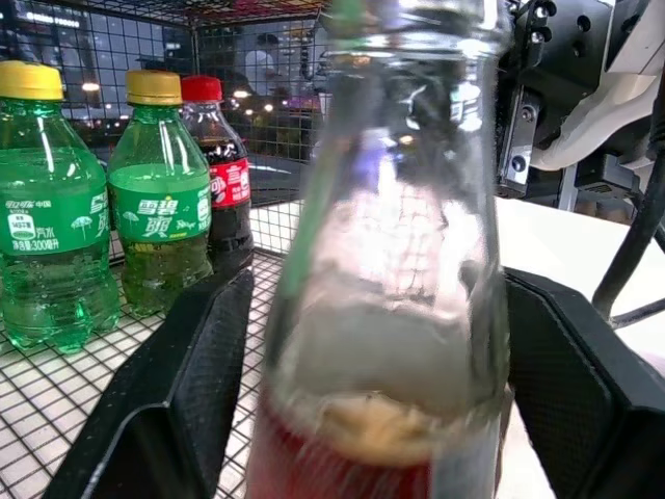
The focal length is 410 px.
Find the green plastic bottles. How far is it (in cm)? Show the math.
Pixel: (157, 199)
Opposite edges: (113, 196), (210, 182)
Size in the image = √((210 − 113)² + (196 − 182)²) = 98 px
Actual size ≈ 6.0 cm
Distance from the camera = focal length × actual size ÷ size in the image = 410 × 6.0 ÷ 98 = 25.1 cm
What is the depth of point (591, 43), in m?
0.140
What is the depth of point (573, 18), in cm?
14.0
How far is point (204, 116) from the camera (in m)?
0.309
